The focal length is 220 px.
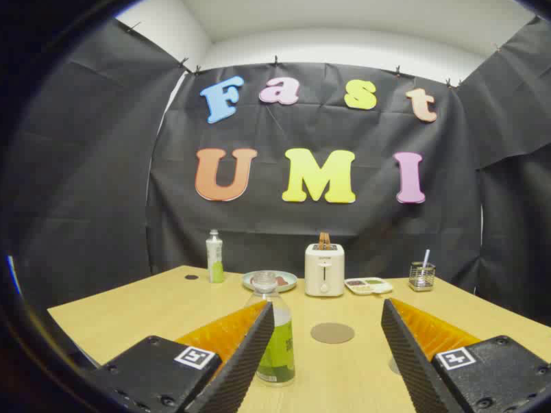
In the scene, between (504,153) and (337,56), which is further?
(337,56)

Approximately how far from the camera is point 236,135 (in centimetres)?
105.6

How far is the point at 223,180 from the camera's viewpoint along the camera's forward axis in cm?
102.3

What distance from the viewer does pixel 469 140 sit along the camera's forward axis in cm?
79.6

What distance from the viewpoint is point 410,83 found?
919mm

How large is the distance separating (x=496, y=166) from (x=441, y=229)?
486 mm

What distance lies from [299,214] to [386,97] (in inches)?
33.71

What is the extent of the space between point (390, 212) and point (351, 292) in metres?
0.470

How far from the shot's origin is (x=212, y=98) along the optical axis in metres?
1.097

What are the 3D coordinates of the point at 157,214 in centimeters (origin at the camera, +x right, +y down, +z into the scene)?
(-61.4, 3.4, 100.7)

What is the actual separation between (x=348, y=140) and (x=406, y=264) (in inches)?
28.60

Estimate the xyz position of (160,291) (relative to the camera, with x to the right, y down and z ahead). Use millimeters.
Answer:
(-387, 288, 576)

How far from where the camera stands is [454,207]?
810 mm

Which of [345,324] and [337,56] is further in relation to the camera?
[337,56]

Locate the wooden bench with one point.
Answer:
[113,314]

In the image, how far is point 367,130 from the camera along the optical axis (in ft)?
3.120

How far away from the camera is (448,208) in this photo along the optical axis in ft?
2.700
